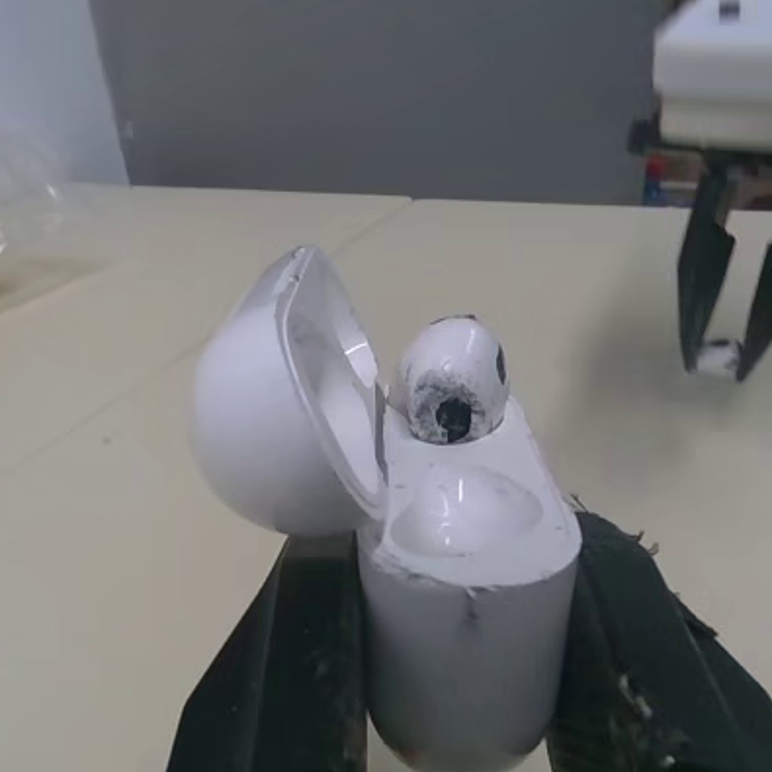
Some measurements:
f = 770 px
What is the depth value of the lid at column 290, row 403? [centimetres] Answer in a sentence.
From the viewpoint of this photo, the lid at column 290, row 403 is 6.7 cm away.
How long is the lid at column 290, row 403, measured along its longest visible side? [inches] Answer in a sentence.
From one end to the other, the lid at column 290, row 403 is roughly 1.1 in.
